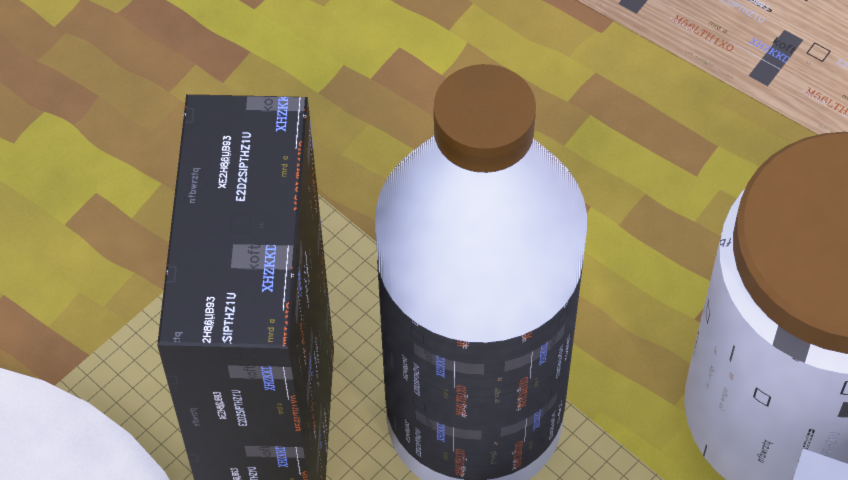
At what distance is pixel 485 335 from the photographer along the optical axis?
62.2 centimetres

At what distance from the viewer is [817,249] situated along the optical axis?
0.630 meters

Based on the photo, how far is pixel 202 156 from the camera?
23.77 inches

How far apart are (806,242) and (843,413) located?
64mm

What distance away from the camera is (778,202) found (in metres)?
0.639

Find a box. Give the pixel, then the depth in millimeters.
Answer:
(248, 293), 579 millimeters

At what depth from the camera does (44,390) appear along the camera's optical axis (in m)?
0.741

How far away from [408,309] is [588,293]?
16.8cm

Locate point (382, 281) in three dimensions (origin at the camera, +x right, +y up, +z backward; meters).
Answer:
(-0.014, -0.014, -0.638)

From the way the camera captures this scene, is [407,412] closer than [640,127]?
Yes

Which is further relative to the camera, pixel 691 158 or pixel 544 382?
pixel 691 158

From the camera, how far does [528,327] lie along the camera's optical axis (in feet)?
2.049

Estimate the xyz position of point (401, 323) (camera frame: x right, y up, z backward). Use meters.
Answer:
(-0.007, -0.027, -0.640)

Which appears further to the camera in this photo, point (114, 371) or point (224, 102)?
point (114, 371)

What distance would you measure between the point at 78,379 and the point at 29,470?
4.6 cm

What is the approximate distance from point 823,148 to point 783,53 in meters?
1.301

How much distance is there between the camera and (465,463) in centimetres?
70.8

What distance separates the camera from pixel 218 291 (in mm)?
579
